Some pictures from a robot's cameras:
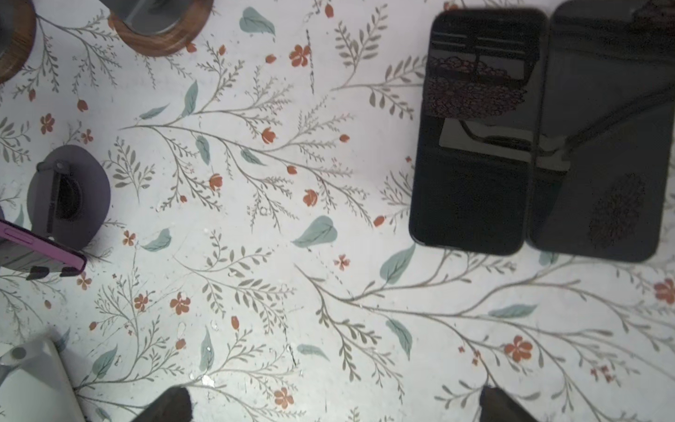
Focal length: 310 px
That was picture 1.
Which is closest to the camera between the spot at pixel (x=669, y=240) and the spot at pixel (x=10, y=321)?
The spot at pixel (x=669, y=240).
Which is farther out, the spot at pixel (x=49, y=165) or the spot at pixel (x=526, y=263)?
The spot at pixel (x=49, y=165).
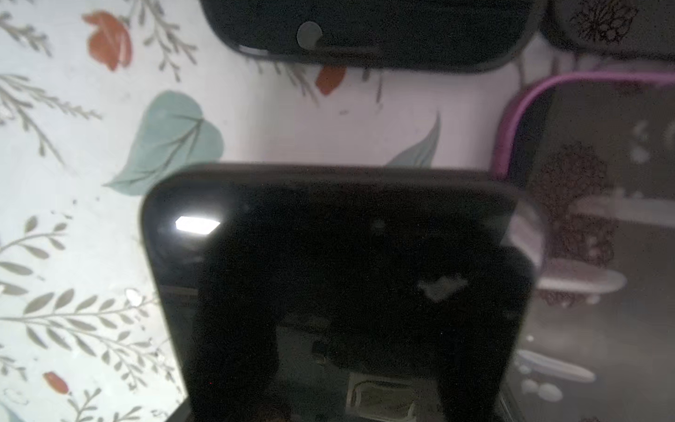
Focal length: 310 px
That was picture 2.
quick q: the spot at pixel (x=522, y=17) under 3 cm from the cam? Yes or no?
No.
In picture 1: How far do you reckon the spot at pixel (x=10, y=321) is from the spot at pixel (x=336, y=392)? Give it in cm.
About 29.7 cm.
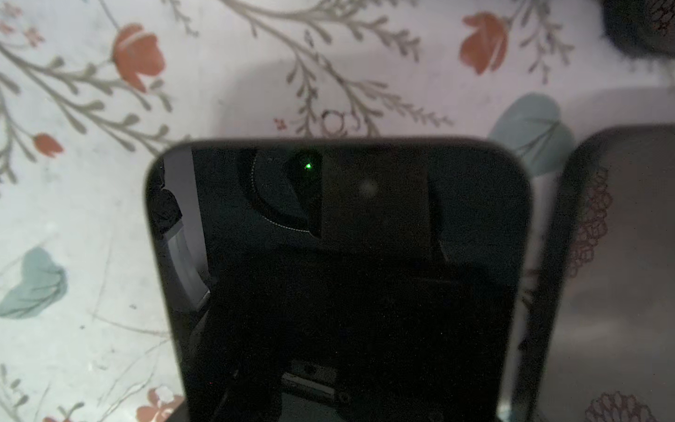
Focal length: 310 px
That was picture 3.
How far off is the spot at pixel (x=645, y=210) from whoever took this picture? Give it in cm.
About 7.4 cm.
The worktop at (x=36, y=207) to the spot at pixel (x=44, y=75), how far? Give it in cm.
About 3.0 cm.
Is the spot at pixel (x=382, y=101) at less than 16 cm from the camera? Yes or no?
Yes.
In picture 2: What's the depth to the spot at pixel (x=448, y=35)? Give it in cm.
About 6.9 cm.
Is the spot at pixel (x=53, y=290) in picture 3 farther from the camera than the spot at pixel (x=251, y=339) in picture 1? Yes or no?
No.
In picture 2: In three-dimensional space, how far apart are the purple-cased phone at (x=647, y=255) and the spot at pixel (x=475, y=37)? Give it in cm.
About 6.6 cm.
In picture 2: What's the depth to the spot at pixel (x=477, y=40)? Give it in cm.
About 6.9 cm.
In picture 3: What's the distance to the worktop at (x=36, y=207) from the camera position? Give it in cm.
About 7.9 cm.
